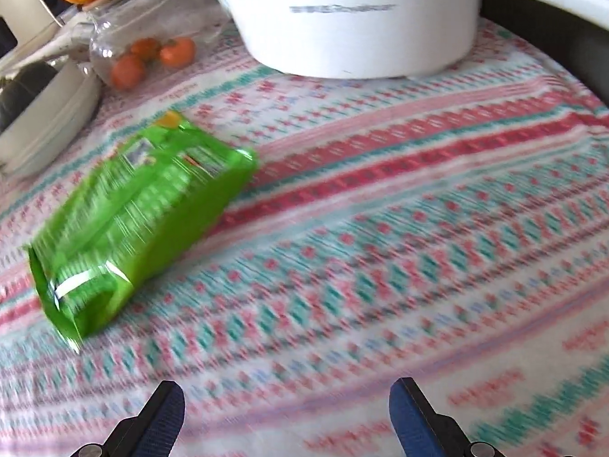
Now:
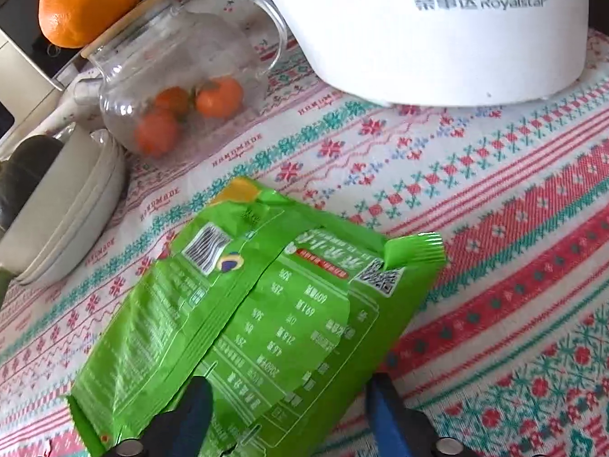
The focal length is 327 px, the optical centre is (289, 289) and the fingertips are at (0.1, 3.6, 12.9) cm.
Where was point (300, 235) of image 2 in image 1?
[190, 148]
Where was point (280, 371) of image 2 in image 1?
[153, 217]
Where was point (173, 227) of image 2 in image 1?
[122, 140]
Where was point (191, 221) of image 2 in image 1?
[134, 136]
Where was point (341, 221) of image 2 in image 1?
[220, 143]
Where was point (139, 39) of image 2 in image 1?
[126, 4]
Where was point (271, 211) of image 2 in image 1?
[182, 134]
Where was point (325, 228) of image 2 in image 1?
[208, 145]
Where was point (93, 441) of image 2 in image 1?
[39, 277]
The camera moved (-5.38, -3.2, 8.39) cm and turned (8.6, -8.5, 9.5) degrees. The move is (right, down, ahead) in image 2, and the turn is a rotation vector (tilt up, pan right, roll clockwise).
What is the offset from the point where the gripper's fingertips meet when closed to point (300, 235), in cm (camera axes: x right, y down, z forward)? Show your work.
Match in image 1: (190, 148)
Lens distortion: too large to triangulate
Estimated depth ≈ 13.7 cm
Right of the camera = (x − centre x) × depth / focal length = (300 − 289) × 13.7 / 327 = 0.5 cm
Down from the camera = (y − centre y) × depth / focal length = (235 − 289) × 13.7 / 327 = -2.3 cm
Offset = (right, down, depth) − fingertips = (0.5, -2.3, 13.7) − (0.1, 3.6, 12.9) = (0.4, -5.9, 0.8) cm
Would the fingertips close on that exact spot? no
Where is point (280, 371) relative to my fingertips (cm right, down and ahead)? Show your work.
Match in image 1: (153, 217)
Lens distortion: too large to triangulate
Estimated depth ≈ 11.1 cm
Right of the camera = (x − centre x) × depth / focal length = (280 − 289) × 11.1 / 327 = -0.3 cm
Down from the camera = (y − centre y) × depth / focal length = (371 − 289) × 11.1 / 327 = 2.8 cm
Offset = (right, down, depth) − fingertips = (-0.3, 2.8, 11.1) − (0.1, 3.6, 12.9) = (-0.4, -0.8, -1.8) cm
Would the fingertips close on that exact spot? maybe
